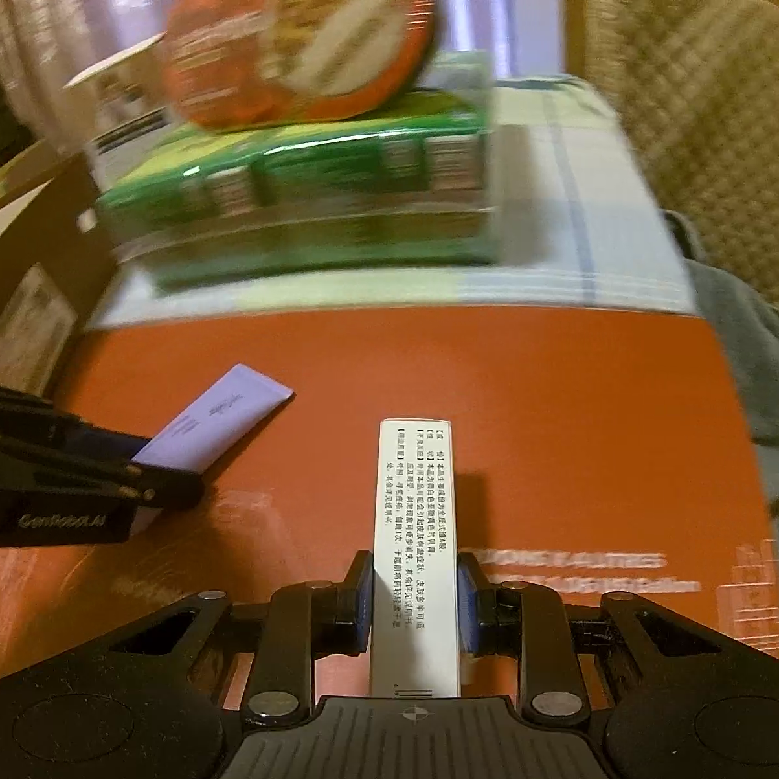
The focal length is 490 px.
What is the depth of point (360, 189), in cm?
24.7
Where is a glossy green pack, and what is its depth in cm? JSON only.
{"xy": [312, 193], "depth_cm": 25.2}
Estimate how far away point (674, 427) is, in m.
0.21
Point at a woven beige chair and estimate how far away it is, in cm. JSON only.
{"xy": [733, 142], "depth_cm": 42.8}
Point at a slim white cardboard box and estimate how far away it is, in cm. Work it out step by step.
Position in the image: (414, 551)
Endpoints: (373, 558), (456, 558)
Apparent span = 456 - 373 = 83 px
True span: about 2.3 cm
Depth = focal length * true span / apparent span = 490 * 2.3 / 83 = 13.6 cm
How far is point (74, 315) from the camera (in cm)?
31.5
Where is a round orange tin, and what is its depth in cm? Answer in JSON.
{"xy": [300, 58], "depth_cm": 21.3}
